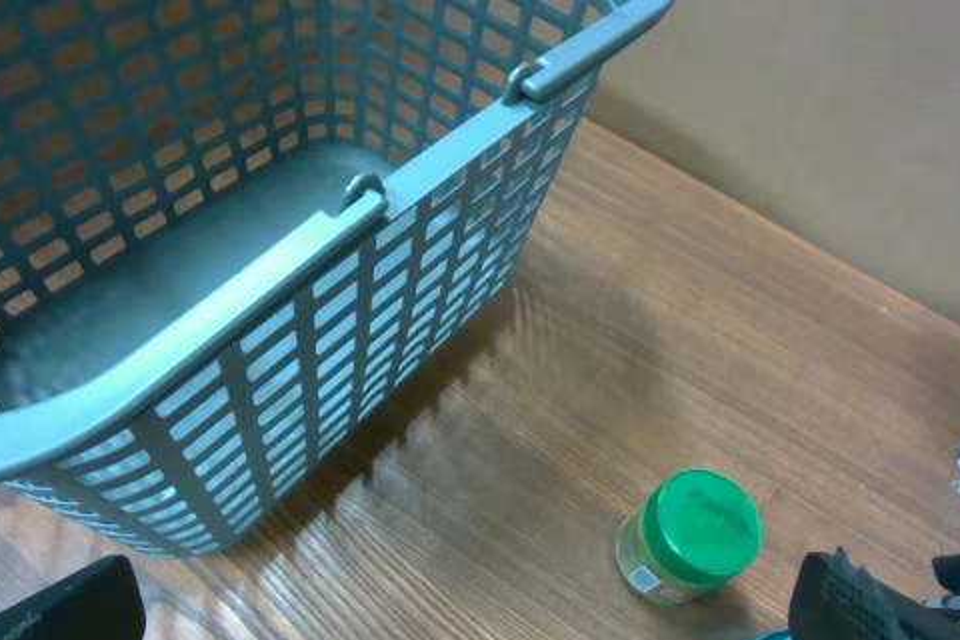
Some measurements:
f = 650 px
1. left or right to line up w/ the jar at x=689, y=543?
Right
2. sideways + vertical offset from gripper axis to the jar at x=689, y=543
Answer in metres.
Right by 0.128 metres, down by 0.189 metres
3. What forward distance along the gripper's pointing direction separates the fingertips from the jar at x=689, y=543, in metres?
0.222 metres
